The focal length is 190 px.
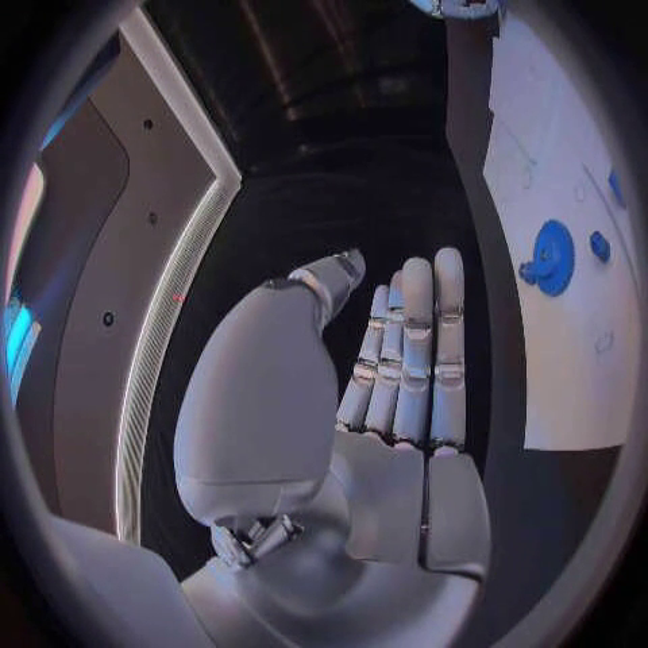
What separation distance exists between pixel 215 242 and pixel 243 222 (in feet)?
0.969

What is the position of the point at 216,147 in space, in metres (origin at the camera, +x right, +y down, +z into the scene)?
(-1.037, -1.340, 1.237)

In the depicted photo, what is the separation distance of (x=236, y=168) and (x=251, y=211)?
2.286ft

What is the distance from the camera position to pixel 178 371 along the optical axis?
3.221 feet

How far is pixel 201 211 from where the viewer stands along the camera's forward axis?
123.1 cm

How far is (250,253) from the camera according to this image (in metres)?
1.035

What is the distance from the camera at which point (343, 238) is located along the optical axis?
828 millimetres

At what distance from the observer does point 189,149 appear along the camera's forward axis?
1.039 meters

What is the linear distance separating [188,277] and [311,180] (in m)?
1.106

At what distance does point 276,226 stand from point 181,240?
2.831ft

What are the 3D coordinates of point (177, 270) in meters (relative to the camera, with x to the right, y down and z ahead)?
(-1.164, -0.337, 1.129)

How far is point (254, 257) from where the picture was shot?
1009 mm

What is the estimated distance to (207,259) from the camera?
120.7 centimetres

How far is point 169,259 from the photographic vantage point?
1.095 meters

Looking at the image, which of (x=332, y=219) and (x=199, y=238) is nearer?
(x=332, y=219)
